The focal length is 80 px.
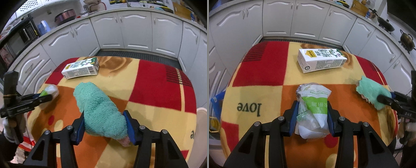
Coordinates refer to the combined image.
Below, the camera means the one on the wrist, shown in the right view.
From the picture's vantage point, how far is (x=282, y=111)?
130 millimetres

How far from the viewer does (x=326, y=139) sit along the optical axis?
12.0cm

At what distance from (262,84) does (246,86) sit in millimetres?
40

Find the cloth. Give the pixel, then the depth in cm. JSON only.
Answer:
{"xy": [371, 91], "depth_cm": 14.9}

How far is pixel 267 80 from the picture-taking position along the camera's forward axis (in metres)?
0.154

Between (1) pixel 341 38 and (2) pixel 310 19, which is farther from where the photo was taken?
(1) pixel 341 38

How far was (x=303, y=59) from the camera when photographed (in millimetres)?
162

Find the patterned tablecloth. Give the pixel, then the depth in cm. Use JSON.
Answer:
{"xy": [258, 71], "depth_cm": 15.9}

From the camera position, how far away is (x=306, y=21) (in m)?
0.919

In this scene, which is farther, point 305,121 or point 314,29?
point 314,29

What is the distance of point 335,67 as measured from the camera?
0.683 feet

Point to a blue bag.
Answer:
[216,103]

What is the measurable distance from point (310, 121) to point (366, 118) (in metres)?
0.160

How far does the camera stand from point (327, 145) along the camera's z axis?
0.372 ft

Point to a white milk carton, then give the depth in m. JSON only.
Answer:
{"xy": [322, 60], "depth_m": 0.169}

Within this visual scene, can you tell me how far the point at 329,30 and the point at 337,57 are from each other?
1.194 metres

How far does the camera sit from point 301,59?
0.561 ft

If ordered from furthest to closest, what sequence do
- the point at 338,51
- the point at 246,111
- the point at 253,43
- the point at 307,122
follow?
the point at 253,43 → the point at 338,51 → the point at 246,111 → the point at 307,122

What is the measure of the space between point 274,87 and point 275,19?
1.211 m

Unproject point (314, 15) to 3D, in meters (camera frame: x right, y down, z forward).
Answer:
(0.034, -0.949, 0.844)

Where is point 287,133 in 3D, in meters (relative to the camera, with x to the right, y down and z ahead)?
(-0.023, 0.046, 0.064)
